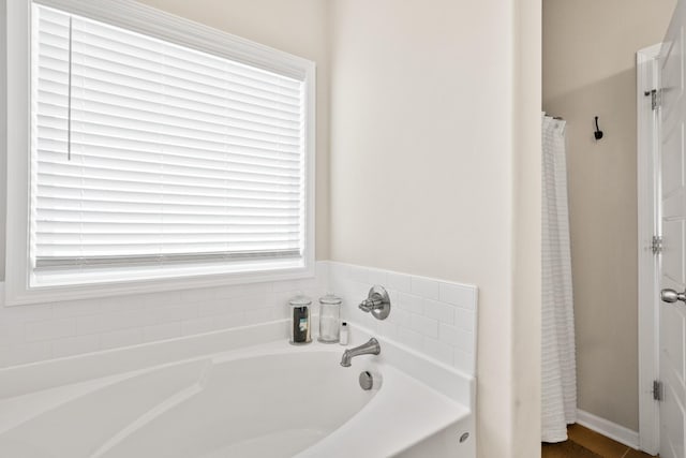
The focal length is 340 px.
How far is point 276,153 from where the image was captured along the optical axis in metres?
1.79

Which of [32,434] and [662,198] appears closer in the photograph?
[32,434]

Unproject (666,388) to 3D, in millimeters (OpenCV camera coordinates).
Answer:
(1653, 817, 1732)

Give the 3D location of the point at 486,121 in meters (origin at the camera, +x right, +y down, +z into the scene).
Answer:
(0.49, -0.36, 1.15)

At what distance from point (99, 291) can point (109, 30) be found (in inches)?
40.3

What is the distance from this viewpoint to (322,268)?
192 centimetres

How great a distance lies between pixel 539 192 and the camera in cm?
116

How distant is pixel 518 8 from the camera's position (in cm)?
108

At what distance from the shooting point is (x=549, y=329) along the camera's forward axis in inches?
78.3

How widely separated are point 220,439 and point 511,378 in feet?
3.84

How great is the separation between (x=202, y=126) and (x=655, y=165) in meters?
2.46

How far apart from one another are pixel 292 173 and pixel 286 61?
0.57 meters

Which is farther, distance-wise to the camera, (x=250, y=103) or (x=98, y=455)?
(x=250, y=103)

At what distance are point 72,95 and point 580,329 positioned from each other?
3016mm

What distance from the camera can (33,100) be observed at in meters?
1.20

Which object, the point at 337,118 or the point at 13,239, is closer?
the point at 13,239

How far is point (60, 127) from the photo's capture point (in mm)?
1250

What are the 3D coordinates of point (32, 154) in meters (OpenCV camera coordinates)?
(-1.10, -0.26, 1.20)

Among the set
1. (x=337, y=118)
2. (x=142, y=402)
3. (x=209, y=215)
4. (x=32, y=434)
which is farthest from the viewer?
(x=337, y=118)

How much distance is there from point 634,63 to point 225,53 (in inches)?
92.3

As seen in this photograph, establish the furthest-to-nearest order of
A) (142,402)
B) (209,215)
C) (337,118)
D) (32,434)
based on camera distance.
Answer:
(337,118)
(209,215)
(142,402)
(32,434)

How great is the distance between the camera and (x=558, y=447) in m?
1.98

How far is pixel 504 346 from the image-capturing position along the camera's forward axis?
1.10 m
